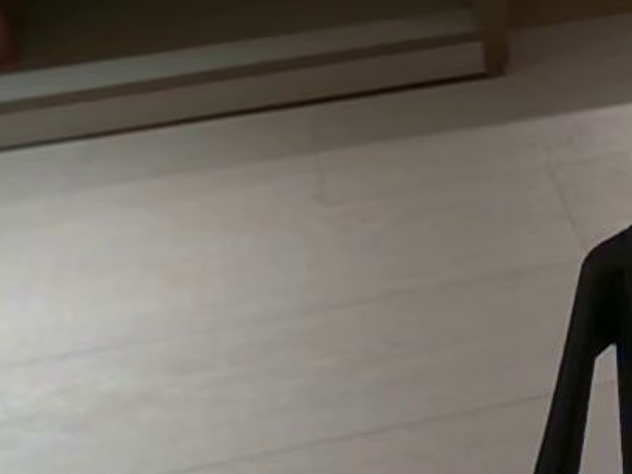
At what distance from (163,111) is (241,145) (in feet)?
0.410

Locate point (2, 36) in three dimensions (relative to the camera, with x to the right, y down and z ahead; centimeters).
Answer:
(-40.7, -26.9, 154.1)

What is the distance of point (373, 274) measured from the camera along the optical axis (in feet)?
3.873

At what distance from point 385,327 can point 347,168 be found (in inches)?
12.56

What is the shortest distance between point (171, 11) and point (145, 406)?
2.430 ft

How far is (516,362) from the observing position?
1026 millimetres

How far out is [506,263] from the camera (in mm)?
1154

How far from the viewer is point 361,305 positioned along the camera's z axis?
44.85 inches

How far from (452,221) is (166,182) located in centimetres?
38.7

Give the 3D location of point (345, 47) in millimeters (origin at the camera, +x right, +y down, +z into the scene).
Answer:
(48, -266, 1471)

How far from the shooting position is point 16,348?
118.5cm

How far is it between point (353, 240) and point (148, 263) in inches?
9.39

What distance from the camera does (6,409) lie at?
1.115 meters

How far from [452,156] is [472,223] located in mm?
154

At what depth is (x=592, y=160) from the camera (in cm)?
128.3

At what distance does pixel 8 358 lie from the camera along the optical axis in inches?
46.37

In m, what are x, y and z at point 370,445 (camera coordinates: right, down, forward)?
(0.053, 0.199, 0.976)

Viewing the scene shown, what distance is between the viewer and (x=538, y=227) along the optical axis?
3.926 feet
